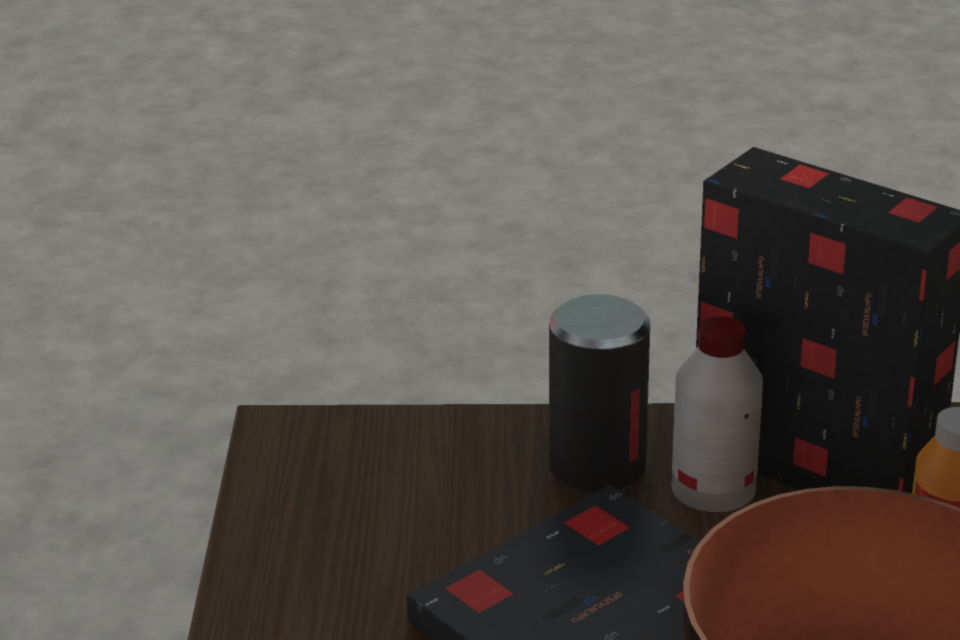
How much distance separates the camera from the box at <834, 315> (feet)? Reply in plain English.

4.2 feet or so.

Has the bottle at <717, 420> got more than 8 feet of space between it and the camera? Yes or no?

No

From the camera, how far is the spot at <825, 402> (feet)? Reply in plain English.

Maybe 4.4 feet.

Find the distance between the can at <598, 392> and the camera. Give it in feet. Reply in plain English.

4.4 feet, roughly.

